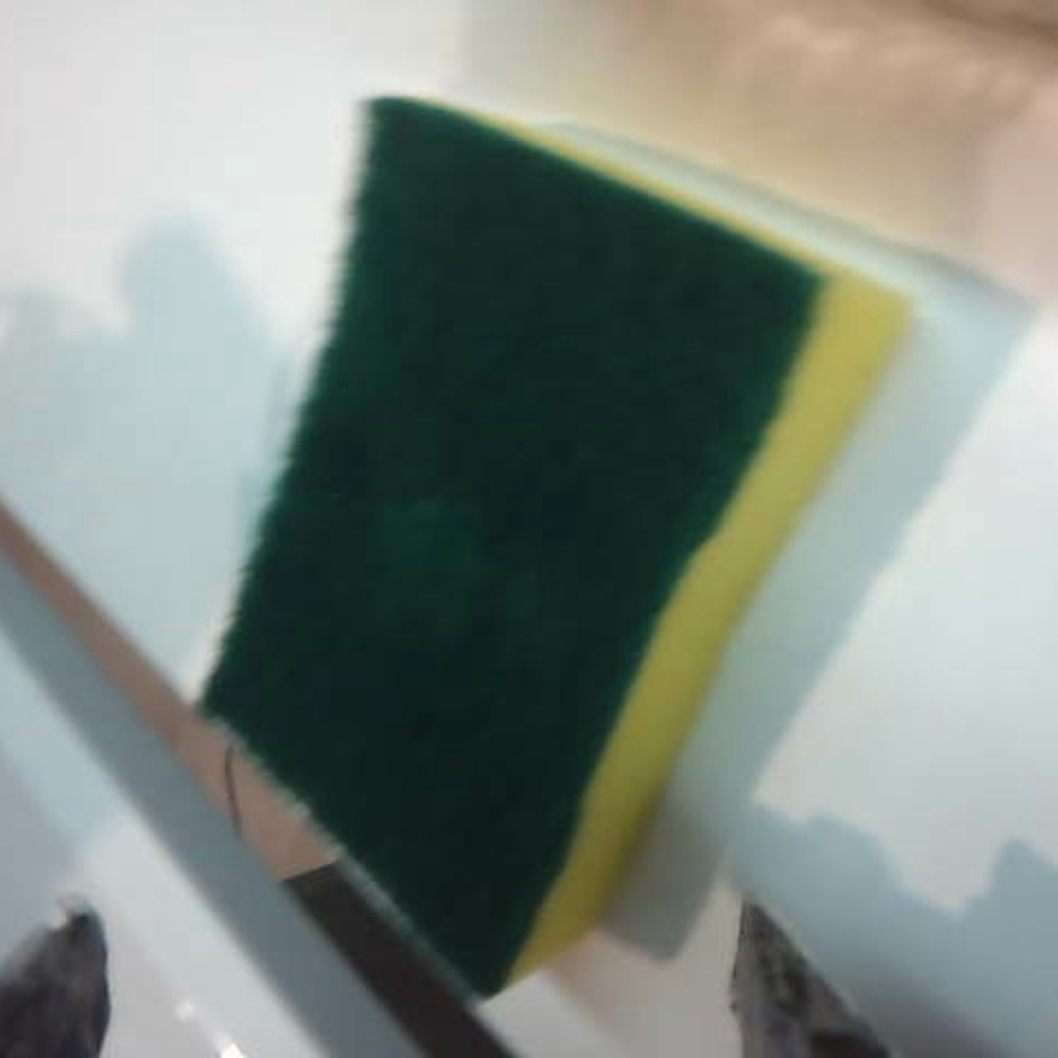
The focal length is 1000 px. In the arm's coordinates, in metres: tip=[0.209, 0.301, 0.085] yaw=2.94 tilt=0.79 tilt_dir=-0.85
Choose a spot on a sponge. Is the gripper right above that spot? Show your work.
Sponge: at (530, 620)
Where the gripper would land: (662, 793)
Offset right in the image ≈ -0.012 m
Offset up in the image ≈ 0.023 m
Image right, in the arm's axes = (cos(yaw), sin(yaw)) = (cos(2.94), sin(2.94)) = (-0.980, 0.200)
Image up, in the arm's axes = (-sin(yaw), cos(yaw)) = (-0.200, -0.980)
Move = offset right × image right + offset up × image up = -0.012 × (-0.980, 0.200) + 0.023 × (-0.200, -0.980) = (0.007, -0.025) m
Target = tip + move = (0.209, 0.301) + (0.007, -0.025) = (0.216, 0.276) m
Distance to move = √(0.007² + (-0.025)²) = 0.026 m
Lined up (within 0.02 m)? 0.026 ≥ 0.02, so no
